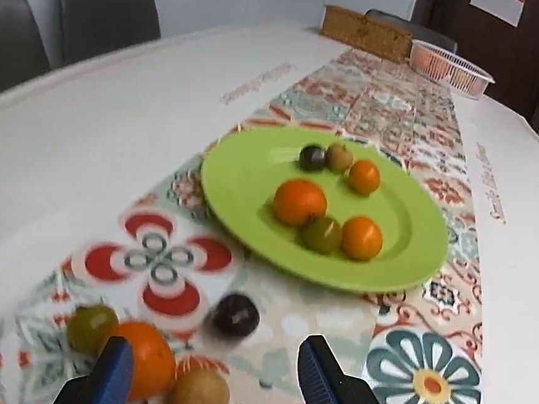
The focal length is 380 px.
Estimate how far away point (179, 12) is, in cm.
136.7
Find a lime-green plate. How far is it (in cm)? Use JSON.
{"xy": [248, 187], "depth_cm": 31.6}
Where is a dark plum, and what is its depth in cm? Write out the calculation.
Position in the image: (236, 314)
Opposite edges: (223, 338), (248, 296)
Size in pixels = √((248 − 223)² + (338 − 296)²) = 49 px
True size ≈ 2.7 cm
Distance from the camera = focal length × true size ÷ size in pixels = 380 × 2.7 ÷ 49 = 20.9 cm
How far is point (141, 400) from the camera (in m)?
0.18
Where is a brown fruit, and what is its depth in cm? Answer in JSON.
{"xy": [199, 395], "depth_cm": 16.5}
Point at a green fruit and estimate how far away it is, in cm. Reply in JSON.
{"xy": [91, 327], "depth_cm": 18.3}
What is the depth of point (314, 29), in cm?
104.7
